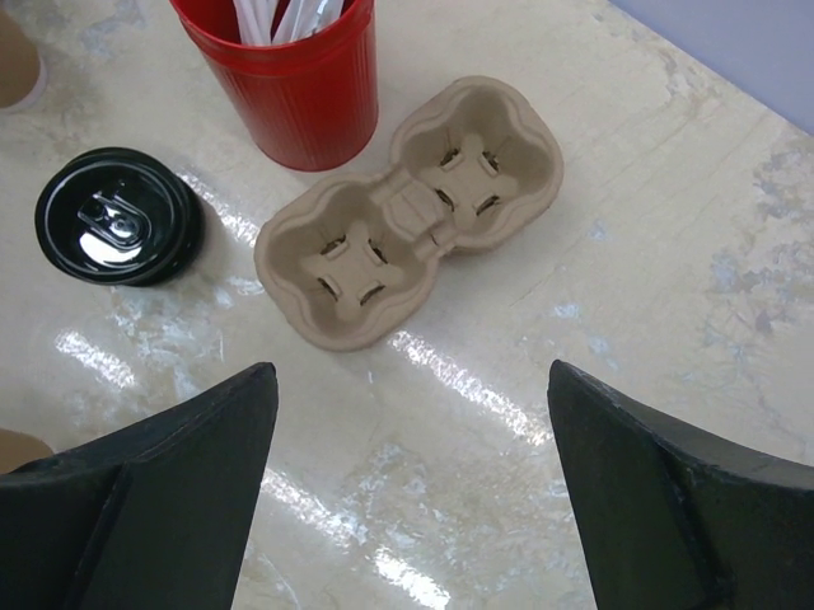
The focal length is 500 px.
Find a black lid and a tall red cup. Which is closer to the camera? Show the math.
Black lid: at (120, 221), depth ≈ 34.0 cm
Tall red cup: at (303, 95), depth ≈ 28.9 cm
Comparison: 28.9 < 34.0
Closer: tall red cup
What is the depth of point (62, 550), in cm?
6.0
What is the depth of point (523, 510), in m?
0.376
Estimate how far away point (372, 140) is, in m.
0.401
